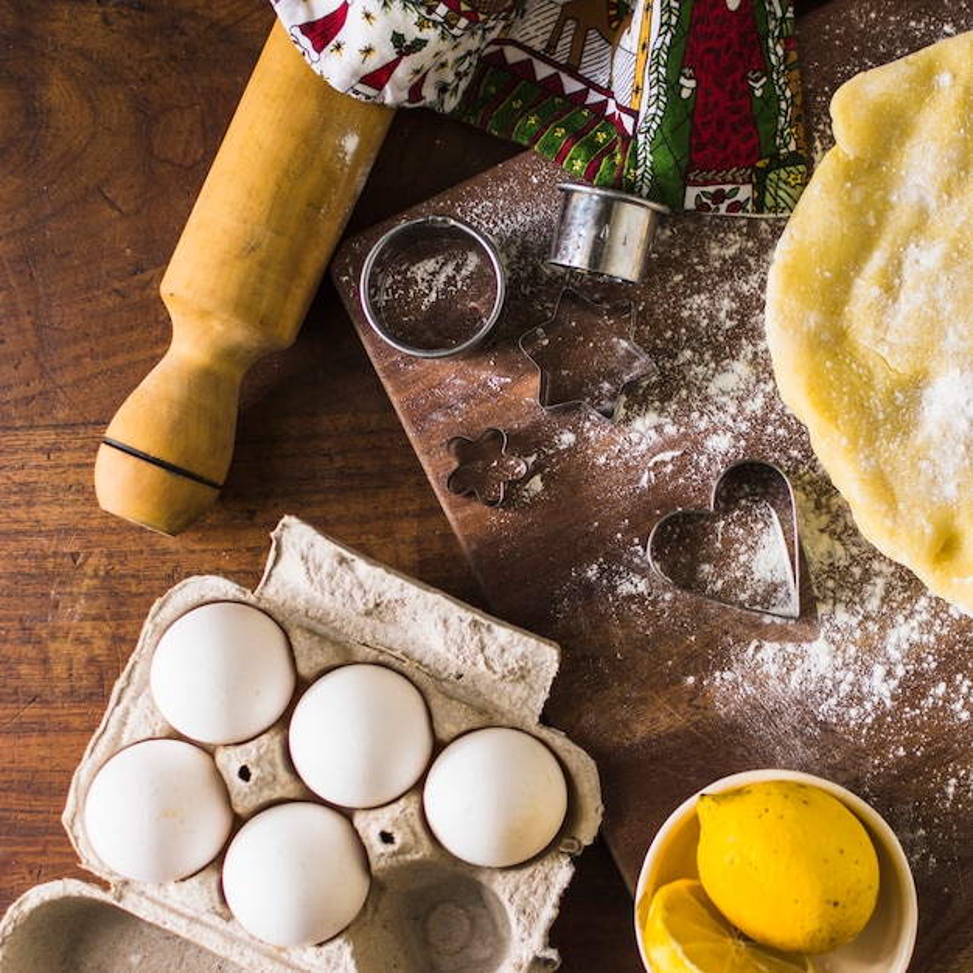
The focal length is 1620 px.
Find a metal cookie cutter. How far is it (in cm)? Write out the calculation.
Location: (735, 543)
Edges: (653, 569), (796, 523)
Size in the image = sqrt((796 - 653)^2 + (569 - 523)^2) = 150 px
Physical size: about 5.1 cm
Depth = focal length * physical size / size in the image = 1620 * 5.1 / 150 = 55.1 cm
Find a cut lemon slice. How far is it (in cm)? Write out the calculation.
Location: (704, 938)
Edges: (647, 916), (812, 972)
Size in the image = sqrt((812 - 647)^2 + (972 - 916)^2) = 174 px
Physical size: about 5.2 cm
Depth = focal length * physical size / size in the image = 1620 * 5.2 / 174 = 48.4 cm
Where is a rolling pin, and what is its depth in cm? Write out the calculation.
Location: (240, 283)
Edges: (137, 521), (324, 83)
Size in the image = sqrt((324 - 137)^2 + (521 - 83)^2) = 476 px
Physical size: about 15.4 cm
Depth = focal length * physical size / size in the image = 1620 * 15.4 / 476 = 52.4 cm
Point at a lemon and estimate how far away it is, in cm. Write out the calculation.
Location: (787, 864)
Edges: (698, 801), (866, 922)
Size in the image = sqrt((866 - 698)^2 + (922 - 801)^2) = 207 px
Physical size: about 6.1 cm
Depth = focal length * physical size / size in the image = 1620 * 6.1 / 207 = 47.7 cm
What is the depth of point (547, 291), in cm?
55.0
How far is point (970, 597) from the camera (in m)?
0.496
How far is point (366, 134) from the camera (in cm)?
52.9
